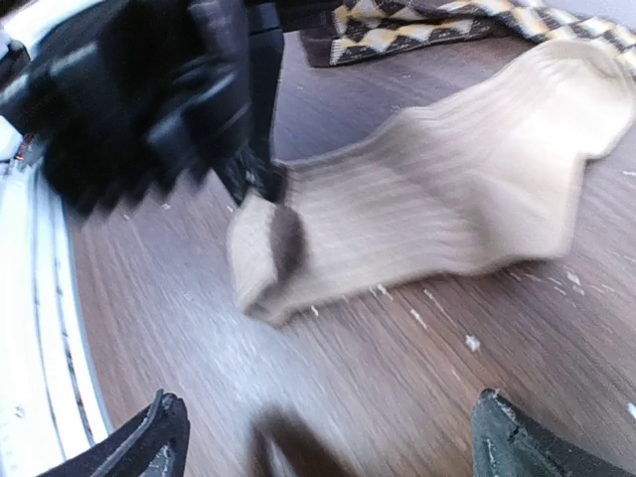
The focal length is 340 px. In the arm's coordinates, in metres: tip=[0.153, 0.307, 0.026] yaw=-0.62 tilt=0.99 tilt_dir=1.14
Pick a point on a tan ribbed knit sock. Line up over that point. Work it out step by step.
Tan ribbed knit sock: pixel (464, 186)
Where the gripper would land: (342, 417)
Offset right in the picture ≈ 0.057 m
Offset up in the picture ≈ 0.085 m
Picture right, in the arm's axes = (cos(yaw), sin(yaw)) = (cos(-0.62), sin(-0.62)) = (0.814, -0.581)
Picture up, in the arm's axes = (-sin(yaw), cos(yaw)) = (0.581, 0.814)
Move = offset right × picture right + offset up × picture up = 0.057 × (0.814, -0.581) + 0.085 × (0.581, 0.814) = (0.096, 0.036) m
Target = tip + move = (0.153, 0.307) + (0.096, 0.036) = (0.249, 0.343) m
Distance to move = √(0.096² + 0.036²) = 0.103 m
Lined up before the move (within 0.02 m)? 0.103 ≥ 0.02, so no
